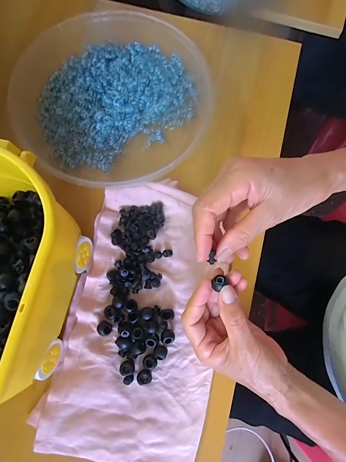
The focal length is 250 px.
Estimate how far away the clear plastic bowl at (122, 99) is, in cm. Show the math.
Endpoints: (7, 99), (212, 99)
True span ≈ 25.4 cm
Span in pixels = 212 - 7 = 205 px
Depth = focal length · true span / span in pixels = 250 · 25.4 / 205 = 31.0 cm
